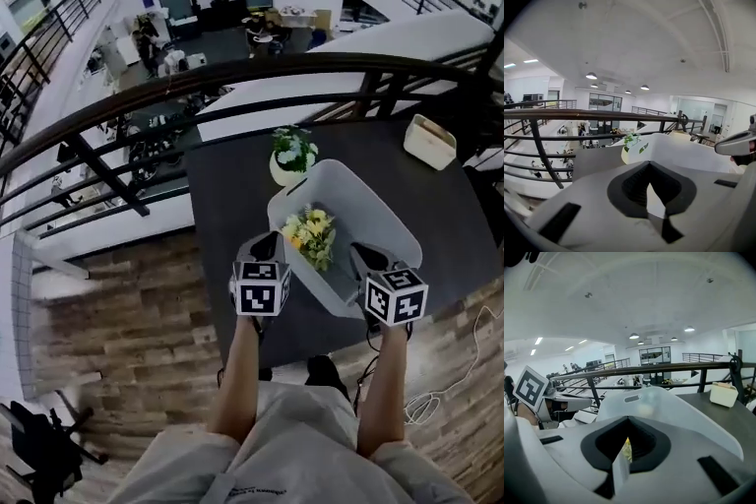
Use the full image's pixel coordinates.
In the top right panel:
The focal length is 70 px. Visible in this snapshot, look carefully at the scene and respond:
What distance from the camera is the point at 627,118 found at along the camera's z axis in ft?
2.266

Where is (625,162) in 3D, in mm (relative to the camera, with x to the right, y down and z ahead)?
(-31, 220, 426)

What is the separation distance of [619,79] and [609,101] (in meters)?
2.094

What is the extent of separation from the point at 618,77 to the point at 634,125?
455.8 cm

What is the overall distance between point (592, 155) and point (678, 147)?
51.0 cm

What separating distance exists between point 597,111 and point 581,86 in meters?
6.645

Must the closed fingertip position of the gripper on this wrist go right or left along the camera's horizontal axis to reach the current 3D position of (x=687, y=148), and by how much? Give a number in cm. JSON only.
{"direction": "right", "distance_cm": 22.7}

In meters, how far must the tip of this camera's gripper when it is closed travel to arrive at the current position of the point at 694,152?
0.297

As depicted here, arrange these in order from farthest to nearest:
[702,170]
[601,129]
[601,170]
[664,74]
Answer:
[601,129] → [664,74] → [601,170] → [702,170]

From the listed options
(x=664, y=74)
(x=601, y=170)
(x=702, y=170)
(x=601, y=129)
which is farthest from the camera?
(x=601, y=129)

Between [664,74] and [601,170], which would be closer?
[601,170]

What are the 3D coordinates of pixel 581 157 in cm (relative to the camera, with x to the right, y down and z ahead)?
(-31.2, 19.3, 42.9)

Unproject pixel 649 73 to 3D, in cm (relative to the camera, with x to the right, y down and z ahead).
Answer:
(105.1, -323.9, 382.1)

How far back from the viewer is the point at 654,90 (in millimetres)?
4592

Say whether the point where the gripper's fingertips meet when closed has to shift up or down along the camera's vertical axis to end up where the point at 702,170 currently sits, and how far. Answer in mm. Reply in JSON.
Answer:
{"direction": "down", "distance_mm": 158}

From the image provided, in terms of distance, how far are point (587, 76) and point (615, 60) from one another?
1584 mm

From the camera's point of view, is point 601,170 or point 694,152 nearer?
point 694,152

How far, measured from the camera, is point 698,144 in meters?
0.235

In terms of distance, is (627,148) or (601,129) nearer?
(627,148)

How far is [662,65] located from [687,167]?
4.337 m

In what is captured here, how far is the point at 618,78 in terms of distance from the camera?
524.5 cm

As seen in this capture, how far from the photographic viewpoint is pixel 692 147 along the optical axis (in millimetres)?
251

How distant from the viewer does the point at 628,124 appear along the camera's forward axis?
7.593m

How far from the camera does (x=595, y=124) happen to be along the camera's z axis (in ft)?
22.562

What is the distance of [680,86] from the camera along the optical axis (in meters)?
3.034

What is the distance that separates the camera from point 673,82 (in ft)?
10.926

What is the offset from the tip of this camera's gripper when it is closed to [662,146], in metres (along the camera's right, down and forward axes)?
(0.131, 0.056, 0.235)
